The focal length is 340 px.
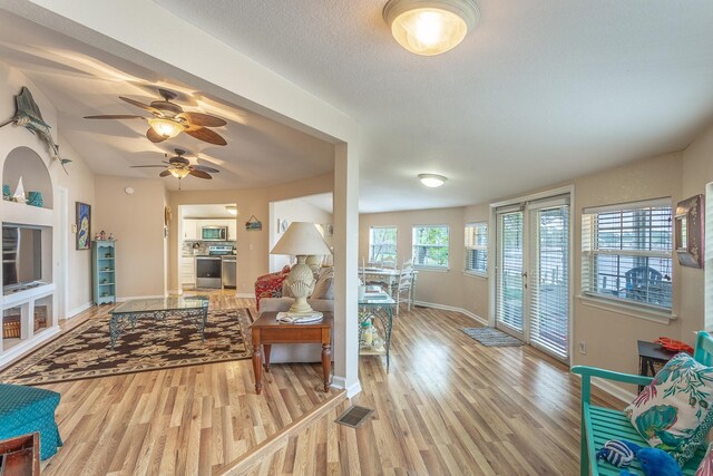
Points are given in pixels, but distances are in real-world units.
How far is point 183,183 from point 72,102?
3142mm

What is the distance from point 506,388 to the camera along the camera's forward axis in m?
3.01

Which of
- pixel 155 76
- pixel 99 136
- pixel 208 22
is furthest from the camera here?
pixel 99 136

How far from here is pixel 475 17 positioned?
4.24 feet

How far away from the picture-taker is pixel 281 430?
7.20 feet

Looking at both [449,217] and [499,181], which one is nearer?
[499,181]

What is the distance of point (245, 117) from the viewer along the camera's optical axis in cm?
346

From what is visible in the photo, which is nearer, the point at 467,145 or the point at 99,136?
the point at 467,145

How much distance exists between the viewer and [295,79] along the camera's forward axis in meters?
2.01

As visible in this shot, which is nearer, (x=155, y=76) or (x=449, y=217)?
(x=155, y=76)

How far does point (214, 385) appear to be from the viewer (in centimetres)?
292

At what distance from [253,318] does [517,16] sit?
16.4 ft

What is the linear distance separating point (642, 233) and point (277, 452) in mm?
3326

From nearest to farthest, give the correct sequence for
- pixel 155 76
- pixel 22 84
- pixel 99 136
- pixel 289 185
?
pixel 155 76
pixel 22 84
pixel 99 136
pixel 289 185

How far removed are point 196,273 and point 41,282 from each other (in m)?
4.40

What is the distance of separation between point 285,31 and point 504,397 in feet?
9.96

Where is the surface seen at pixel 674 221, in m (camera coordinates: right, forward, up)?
(2.32, 2.48, 0.12)

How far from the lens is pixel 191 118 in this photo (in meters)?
3.10

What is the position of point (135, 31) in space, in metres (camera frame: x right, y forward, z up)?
(-0.88, 1.34, 0.82)

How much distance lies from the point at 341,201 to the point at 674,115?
6.96 feet

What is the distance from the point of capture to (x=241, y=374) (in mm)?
3156

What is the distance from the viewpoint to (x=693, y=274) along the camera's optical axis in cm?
228

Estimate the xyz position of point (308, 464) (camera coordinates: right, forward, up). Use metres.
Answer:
(-0.28, 1.94, -1.29)
